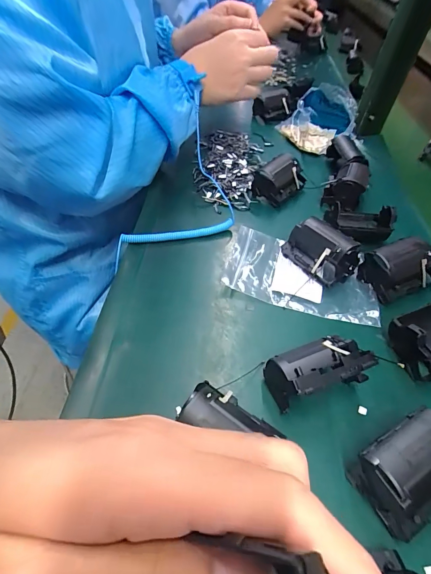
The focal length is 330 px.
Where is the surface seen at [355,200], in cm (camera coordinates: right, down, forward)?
(18.2, -11.4, 42.9)

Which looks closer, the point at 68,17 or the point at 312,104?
the point at 68,17

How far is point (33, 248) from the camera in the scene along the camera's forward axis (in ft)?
1.409

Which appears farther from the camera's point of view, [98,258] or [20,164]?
[98,258]

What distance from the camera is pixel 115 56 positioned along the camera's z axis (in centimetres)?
36.3

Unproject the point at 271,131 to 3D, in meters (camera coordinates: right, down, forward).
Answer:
(0.101, -0.281, 0.593)

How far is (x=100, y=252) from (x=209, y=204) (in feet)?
0.600

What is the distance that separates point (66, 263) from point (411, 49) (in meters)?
0.581

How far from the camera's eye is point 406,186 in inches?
24.05

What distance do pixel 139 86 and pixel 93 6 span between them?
0.261ft

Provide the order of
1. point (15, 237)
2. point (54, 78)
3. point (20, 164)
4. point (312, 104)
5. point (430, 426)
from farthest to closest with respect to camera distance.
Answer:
1. point (312, 104)
2. point (15, 237)
3. point (20, 164)
4. point (54, 78)
5. point (430, 426)

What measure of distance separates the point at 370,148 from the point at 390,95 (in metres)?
0.084

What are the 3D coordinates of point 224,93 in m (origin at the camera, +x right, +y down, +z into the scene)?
(0.012, -0.264, 0.448)

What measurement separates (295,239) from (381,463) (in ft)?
0.745

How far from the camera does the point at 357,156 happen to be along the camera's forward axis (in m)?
0.467

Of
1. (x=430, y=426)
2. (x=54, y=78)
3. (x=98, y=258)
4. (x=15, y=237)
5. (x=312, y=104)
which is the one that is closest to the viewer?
(x=430, y=426)

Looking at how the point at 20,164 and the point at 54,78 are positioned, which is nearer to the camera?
the point at 54,78

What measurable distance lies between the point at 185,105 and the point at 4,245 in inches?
11.81

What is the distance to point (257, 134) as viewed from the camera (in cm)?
58.7

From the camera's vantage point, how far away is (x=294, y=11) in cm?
86.2

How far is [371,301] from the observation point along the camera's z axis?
32.9 cm

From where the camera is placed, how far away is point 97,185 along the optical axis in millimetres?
334

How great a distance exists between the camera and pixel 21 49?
0.252 metres
